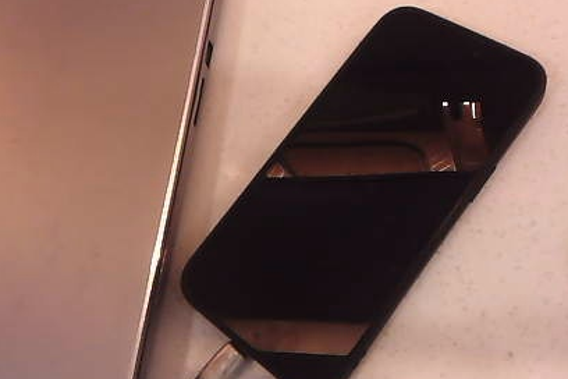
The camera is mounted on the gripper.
Determine the physical width of the phone at [369, 199]. (in centimeters) No need to be exact. Number only. 8
Figure out whether the silvery connector at [220, 367] or the closed silver laptop at [14, 156] is nearer the camera. silvery connector
What is the real-world size of the phone at [369, 199] at its longest in centimeters? No need to be exact. Number only. 16
Report the point-to-point distance between the phone at [369, 199] and the closed silver laptop at [14, 156]. (in centimeters) No need to be exact. Number only. 16
the depth at the phone at [369, 199] in centimeters? No need to be exact. Number only. 25
